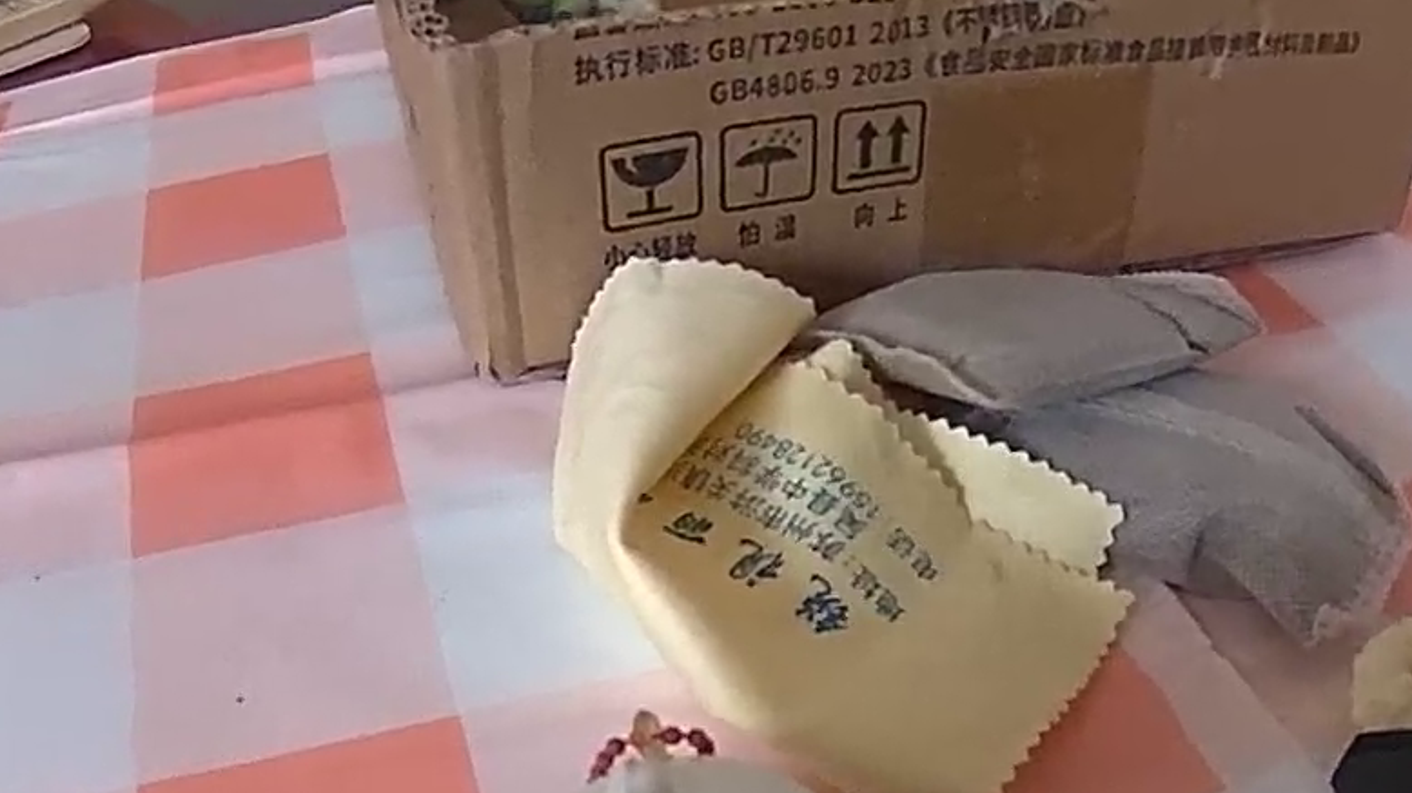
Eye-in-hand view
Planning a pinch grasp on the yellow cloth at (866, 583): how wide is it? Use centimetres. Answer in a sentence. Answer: The estimated width of the yellow cloth at (866, 583) is 10.2cm.
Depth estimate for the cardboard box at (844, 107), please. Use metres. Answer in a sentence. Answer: The cardboard box at (844, 107) lies at roughly 0.259m from the camera.
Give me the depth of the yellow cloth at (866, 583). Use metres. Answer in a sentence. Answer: The camera is separated from the yellow cloth at (866, 583) by 0.226m.
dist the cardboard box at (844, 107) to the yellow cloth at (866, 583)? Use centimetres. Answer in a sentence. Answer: Measured point to point, the cardboard box at (844, 107) and the yellow cloth at (866, 583) are 10.1cm apart.
